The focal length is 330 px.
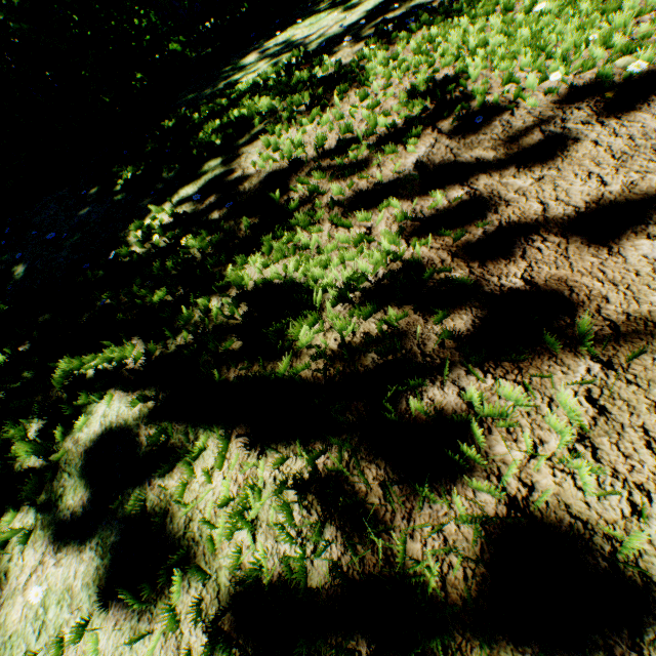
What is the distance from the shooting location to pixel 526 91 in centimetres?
233

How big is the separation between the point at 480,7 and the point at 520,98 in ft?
5.55

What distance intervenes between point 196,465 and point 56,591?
0.76 m

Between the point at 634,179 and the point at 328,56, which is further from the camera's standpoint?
the point at 328,56

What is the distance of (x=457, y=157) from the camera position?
2.25 meters

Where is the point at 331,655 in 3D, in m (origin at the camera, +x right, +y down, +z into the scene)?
(0.01, 1.02, 1.02)

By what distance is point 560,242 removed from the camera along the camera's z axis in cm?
163

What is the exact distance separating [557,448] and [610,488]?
0.17 meters

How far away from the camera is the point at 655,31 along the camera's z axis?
2.11 m

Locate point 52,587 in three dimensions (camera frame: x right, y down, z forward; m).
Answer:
(-1.21, 1.14, 1.44)

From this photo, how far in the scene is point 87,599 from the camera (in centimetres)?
137

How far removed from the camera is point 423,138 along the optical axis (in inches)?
97.9

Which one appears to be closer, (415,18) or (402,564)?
(402,564)

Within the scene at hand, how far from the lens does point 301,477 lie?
4.45ft

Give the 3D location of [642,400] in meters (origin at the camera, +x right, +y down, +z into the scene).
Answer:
(1.12, 0.26, 1.17)

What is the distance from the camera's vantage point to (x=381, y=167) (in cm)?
246

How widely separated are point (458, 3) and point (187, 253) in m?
3.91

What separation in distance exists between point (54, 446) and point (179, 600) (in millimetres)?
1296

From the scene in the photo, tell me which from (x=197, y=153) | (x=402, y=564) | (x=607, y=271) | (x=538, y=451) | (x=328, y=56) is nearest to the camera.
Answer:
(x=402, y=564)

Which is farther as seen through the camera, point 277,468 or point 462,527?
point 277,468

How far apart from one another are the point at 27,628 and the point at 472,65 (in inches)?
172

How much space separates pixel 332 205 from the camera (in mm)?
2359

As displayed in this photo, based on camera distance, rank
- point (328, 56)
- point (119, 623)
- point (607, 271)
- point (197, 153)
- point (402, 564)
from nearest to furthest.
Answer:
point (402, 564) < point (119, 623) < point (607, 271) < point (197, 153) < point (328, 56)
